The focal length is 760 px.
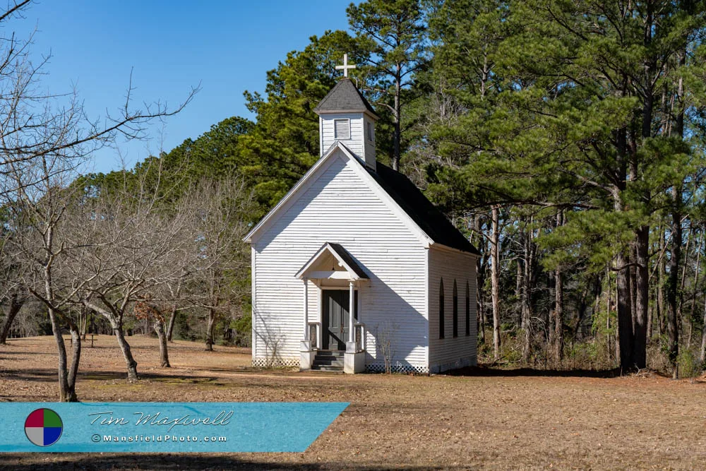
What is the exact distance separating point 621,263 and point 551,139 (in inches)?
221

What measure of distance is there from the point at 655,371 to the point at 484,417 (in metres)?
12.6

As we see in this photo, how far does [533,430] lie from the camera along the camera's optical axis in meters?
13.3

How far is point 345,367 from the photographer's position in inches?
931

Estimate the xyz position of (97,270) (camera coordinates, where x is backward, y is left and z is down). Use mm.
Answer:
(-15250, 5148, 696)

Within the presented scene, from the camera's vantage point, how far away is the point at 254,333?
2561cm

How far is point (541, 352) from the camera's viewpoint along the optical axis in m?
32.8

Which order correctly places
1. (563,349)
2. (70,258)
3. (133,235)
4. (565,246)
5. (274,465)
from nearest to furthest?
1. (274,465)
2. (133,235)
3. (70,258)
4. (565,246)
5. (563,349)

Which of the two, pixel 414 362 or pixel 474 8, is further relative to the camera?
pixel 474 8

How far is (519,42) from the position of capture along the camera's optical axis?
24.6m

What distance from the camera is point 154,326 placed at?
2353 centimetres

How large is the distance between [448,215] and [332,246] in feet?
20.3

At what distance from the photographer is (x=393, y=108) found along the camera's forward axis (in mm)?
39469

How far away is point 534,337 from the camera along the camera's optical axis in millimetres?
34625

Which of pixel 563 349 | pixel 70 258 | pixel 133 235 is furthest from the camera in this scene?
pixel 563 349

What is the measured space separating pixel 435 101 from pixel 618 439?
95.2 ft

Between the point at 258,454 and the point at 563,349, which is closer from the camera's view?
the point at 258,454

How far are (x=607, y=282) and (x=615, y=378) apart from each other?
10.7m

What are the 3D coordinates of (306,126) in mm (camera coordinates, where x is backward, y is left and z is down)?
(-39000, 2379, -5593)

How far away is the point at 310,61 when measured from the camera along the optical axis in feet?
133

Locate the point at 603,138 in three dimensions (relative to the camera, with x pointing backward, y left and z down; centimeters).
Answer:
(-2214, -733, -282)

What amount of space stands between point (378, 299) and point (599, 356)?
11.5 meters

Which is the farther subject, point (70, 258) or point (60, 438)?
point (70, 258)
